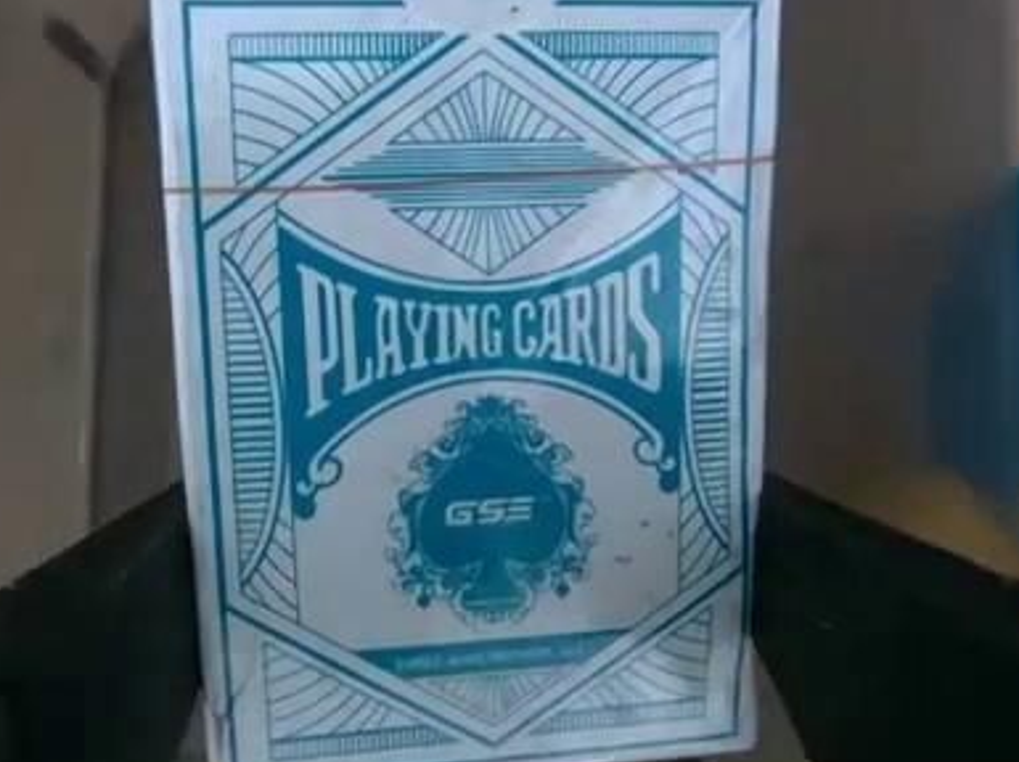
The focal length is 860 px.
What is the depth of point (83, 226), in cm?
17.6
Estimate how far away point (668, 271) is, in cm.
8.9
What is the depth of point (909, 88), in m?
0.166
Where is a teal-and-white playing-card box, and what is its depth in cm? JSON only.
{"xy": [467, 374], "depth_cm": 8.8}
